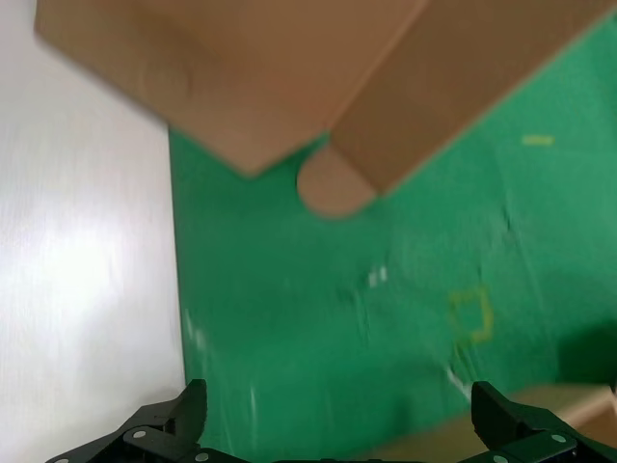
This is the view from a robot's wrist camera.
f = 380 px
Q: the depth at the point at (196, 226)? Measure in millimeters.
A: It's 197 mm away.
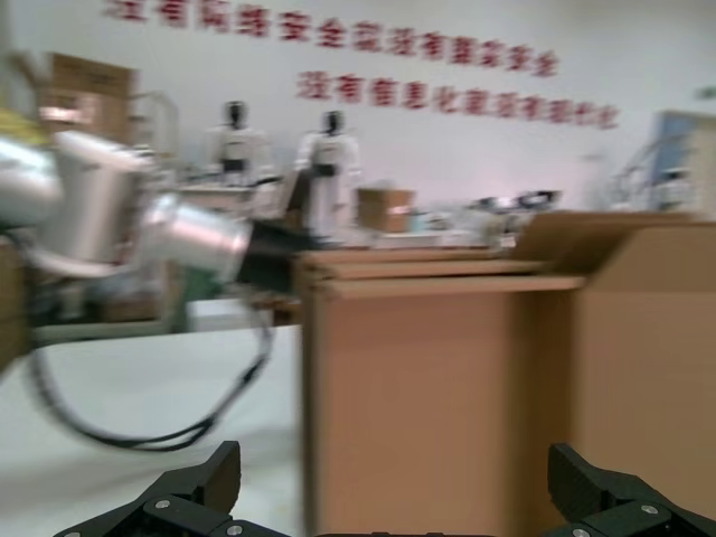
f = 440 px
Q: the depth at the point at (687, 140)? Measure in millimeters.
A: It's 4899 mm away.
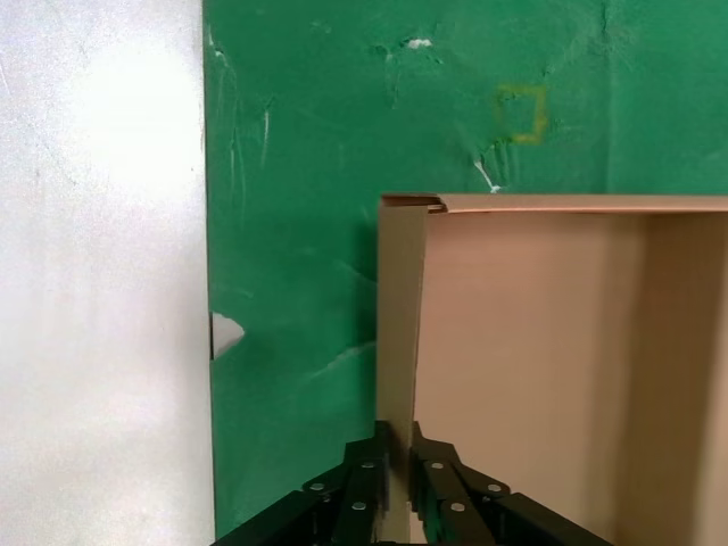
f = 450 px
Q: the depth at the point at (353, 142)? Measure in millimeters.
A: It's 250 mm away.
